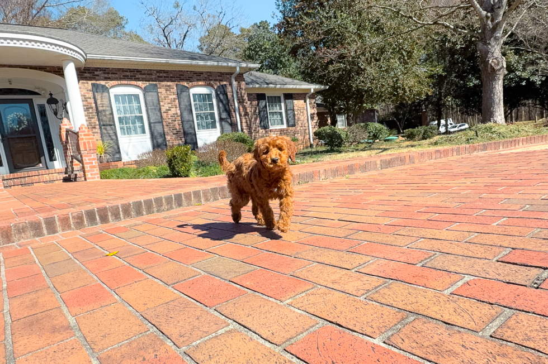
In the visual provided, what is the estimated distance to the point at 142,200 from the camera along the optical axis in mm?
3994

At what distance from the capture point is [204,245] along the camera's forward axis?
99.6 inches

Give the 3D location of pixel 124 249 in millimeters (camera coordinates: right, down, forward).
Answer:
(-1227, 559, 2629)

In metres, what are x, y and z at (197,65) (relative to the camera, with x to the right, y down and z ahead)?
(-3.22, -4.91, 13.46)

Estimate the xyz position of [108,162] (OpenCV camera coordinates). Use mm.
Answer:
(-5685, -662, 10953)

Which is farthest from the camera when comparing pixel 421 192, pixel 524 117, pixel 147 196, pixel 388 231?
pixel 524 117

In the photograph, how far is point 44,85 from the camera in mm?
10953

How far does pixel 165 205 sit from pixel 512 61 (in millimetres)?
25295

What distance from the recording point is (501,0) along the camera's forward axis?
38.1ft

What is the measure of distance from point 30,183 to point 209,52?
23.0m

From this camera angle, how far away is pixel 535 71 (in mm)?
20781

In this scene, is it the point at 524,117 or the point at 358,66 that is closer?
the point at 358,66

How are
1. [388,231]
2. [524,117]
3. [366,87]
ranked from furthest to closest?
[524,117], [366,87], [388,231]

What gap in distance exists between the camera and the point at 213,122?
47.5ft

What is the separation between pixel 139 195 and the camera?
4.44 m

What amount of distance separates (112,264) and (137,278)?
0.44 meters

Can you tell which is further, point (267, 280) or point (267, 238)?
point (267, 238)

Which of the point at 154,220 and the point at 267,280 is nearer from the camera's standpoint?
the point at 267,280

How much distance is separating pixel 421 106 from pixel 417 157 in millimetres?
27380

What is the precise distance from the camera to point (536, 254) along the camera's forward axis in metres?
1.67

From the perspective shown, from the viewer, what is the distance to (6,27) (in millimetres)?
10688

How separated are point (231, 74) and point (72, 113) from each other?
7.31 m

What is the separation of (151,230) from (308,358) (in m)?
2.51
